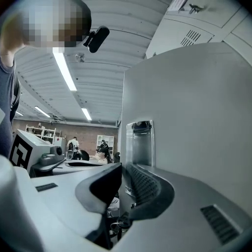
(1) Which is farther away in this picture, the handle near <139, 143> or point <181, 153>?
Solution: handle near <139, 143>
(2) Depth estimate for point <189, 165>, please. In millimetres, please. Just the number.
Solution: 65
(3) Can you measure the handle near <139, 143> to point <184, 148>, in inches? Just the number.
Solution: 2.3
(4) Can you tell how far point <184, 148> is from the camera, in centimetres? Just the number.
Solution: 7.3
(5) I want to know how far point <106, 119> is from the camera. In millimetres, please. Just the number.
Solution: 4476
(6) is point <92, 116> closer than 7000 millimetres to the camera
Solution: yep
